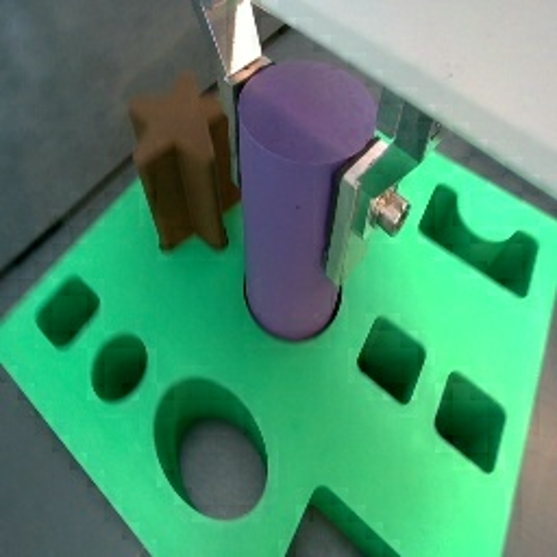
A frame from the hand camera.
Query: I need to know: is pixel x=242, y=273 over 300 mm from the camera? Write 1 for yes and 0 for no.
Result: 0
Query: Find the distance between pixel x=22, y=377 and the camera. Tell me briefly.
Result: 160 mm or so.
Query: Tell me if pixel x=149, y=331 is nearer to the camera than 330 mm. Write 1 for yes and 0 for no.
Result: 1
Query: By how much does the camera's distance to pixel x=403, y=270 exceed its distance to pixel x=449, y=486? Tell me briefly.
Result: Approximately 45 mm.
Query: depth from camera for pixel x=31, y=101
Answer in a sentence.
Result: Pixel x=31, y=101 sits about 246 mm away.
Query: Tell me how far into the scene pixel x=194, y=366 sits, measured from the camera. Tell me briefly.
Result: Maybe 162 mm.
